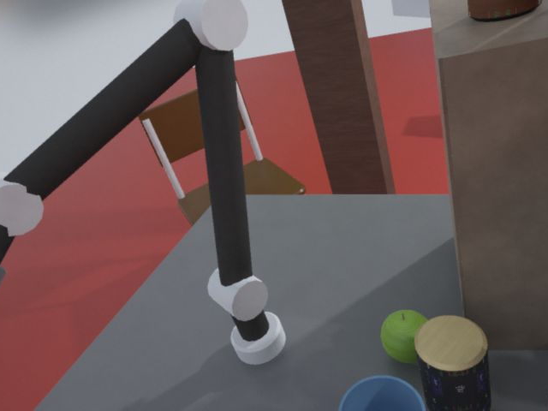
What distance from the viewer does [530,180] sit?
0.443 metres

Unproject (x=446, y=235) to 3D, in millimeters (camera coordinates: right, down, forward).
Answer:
(297, 53, 790)

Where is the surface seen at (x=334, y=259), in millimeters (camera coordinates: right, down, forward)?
(108, 96, 826)

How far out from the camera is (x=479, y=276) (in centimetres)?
52.5

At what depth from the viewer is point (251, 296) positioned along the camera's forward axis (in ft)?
2.054

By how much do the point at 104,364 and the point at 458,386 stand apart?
1.855 feet

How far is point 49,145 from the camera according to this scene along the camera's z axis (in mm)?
514

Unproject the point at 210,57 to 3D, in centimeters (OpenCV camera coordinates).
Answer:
(-7.0, -16.3, 51.4)

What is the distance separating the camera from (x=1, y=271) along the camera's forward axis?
0.505 meters

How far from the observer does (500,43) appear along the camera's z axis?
390mm

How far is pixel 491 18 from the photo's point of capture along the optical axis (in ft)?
1.433

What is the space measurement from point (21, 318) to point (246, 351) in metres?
2.159

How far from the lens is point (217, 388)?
667mm

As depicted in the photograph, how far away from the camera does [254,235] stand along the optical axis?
3.159 feet
